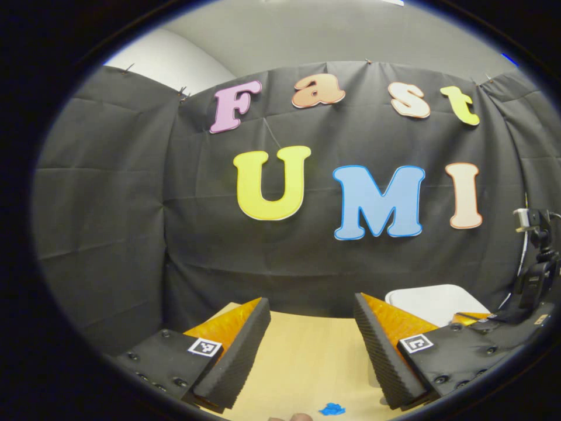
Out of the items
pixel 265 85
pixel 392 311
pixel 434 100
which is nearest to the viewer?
pixel 392 311

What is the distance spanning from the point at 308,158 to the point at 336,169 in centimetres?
13.2

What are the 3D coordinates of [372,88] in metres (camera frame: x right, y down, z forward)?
(0.432, -0.716, 0.672)

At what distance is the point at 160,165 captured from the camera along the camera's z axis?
3.201 feet

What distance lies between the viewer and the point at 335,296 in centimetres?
71.6

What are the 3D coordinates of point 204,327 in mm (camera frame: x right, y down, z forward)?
(-49, 78, 85)

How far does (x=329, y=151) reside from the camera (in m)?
0.735

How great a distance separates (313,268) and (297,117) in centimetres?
78.6

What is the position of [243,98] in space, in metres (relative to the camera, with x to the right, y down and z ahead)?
(-0.248, -0.751, 0.916)

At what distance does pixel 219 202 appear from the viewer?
0.881m

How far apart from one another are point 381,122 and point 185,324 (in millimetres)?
1717

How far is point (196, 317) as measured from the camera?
0.927 m

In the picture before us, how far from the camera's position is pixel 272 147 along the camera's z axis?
0.816 metres

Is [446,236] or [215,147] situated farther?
[215,147]

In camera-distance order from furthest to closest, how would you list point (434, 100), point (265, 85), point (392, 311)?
1. point (265, 85)
2. point (434, 100)
3. point (392, 311)

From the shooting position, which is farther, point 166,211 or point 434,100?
point 166,211

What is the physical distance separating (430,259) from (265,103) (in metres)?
1.176

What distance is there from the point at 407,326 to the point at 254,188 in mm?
799

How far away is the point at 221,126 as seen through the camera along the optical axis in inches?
37.02

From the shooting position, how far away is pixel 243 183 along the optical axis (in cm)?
83.7

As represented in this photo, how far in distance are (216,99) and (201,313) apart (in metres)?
1.511

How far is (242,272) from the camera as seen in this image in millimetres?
841

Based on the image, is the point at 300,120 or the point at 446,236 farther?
the point at 300,120
